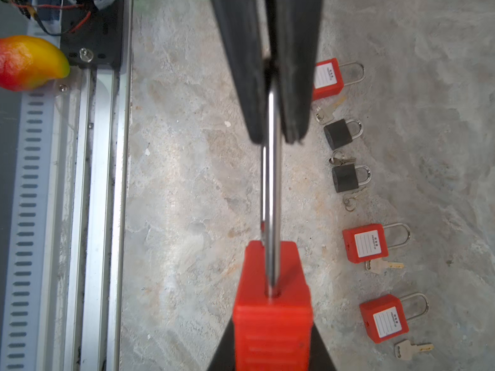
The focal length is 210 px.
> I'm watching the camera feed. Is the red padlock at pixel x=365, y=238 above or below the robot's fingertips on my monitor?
In the picture, the red padlock at pixel x=365, y=238 is above the robot's fingertips.
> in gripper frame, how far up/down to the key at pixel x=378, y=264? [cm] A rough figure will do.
The TCP, moving up or down in the gripper's frame to center on the key at pixel x=378, y=264, needs to go 12 centimetres down.
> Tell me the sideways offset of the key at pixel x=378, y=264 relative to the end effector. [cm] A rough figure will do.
Maybe 15 centimetres right.
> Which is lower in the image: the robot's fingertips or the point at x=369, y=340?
The point at x=369, y=340 is lower in the image.
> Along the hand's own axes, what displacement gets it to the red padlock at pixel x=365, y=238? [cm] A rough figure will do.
Go 13 centimetres right, 8 centimetres down and 15 centimetres forward.
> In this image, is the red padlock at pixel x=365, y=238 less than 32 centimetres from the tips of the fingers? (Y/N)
Y
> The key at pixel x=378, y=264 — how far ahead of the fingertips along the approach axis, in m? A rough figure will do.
Around 0.15 metres forward.
